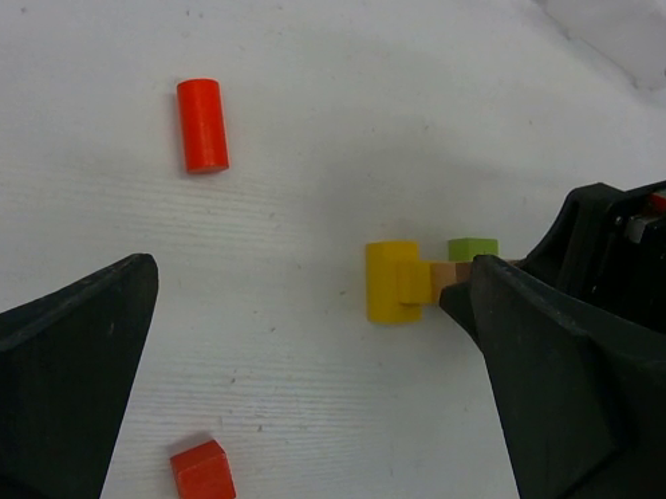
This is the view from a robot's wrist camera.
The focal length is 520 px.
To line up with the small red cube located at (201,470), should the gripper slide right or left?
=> left
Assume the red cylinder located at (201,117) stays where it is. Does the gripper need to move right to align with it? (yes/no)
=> no
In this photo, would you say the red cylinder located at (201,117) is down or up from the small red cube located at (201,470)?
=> up
